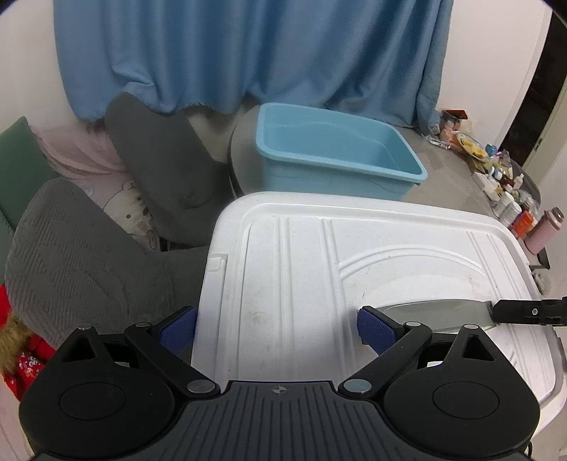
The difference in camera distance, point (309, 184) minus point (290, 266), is 0.288 m.
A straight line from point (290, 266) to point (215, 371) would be 0.080 m long.
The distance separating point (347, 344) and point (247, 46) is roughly 1.023 m.
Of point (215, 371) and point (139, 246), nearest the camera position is point (215, 371).
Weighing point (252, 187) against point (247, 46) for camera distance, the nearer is point (252, 187).
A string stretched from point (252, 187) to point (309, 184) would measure 0.186 m.
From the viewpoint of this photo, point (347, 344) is 0.140 m away.
